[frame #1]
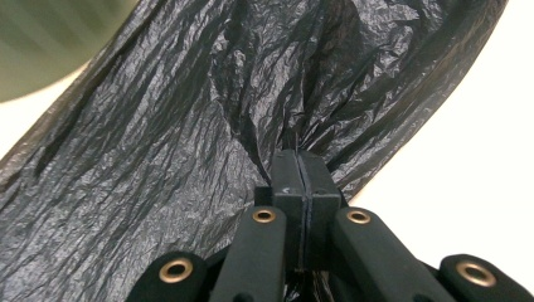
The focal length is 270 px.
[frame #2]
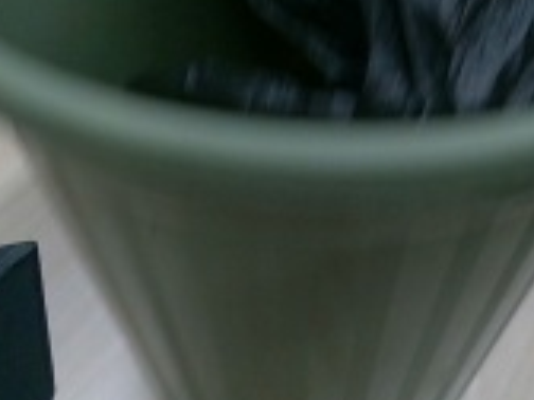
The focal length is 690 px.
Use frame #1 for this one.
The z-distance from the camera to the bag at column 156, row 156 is 5.3 inches.
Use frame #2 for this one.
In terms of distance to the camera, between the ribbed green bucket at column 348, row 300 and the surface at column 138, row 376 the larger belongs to the surface at column 138, row 376.
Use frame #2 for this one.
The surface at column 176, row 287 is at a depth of 6.7 inches.
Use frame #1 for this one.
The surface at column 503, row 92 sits 5.3 inches from the camera.
